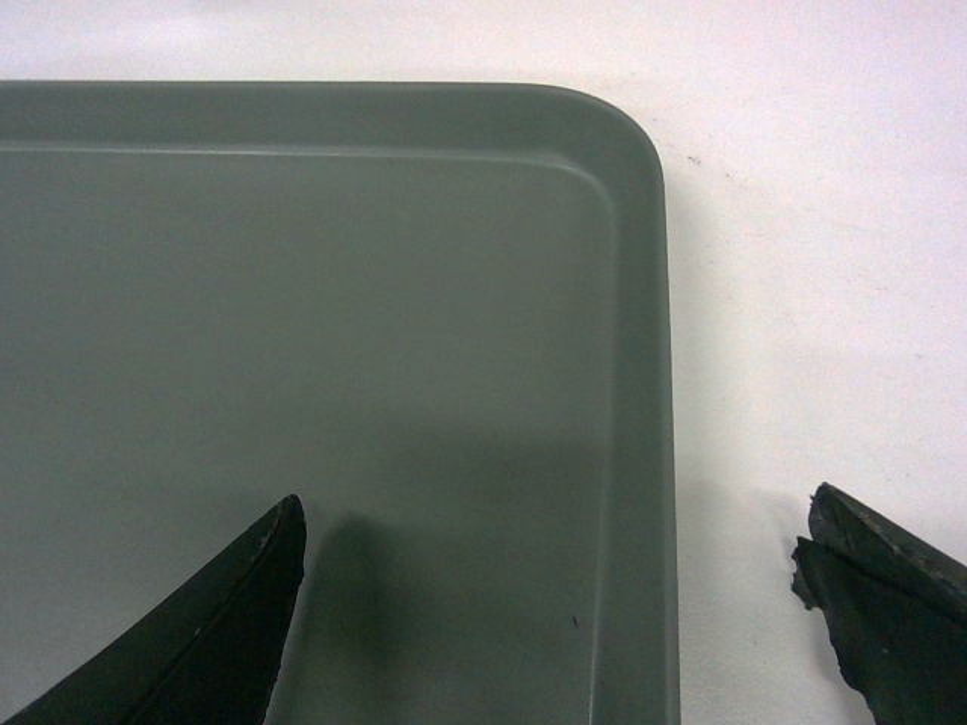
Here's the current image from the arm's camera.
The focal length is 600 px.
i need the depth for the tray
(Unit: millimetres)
The camera is 133 mm from the tray.
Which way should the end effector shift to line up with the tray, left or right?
Left.
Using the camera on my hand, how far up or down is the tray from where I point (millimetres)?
Should be 17 mm up.
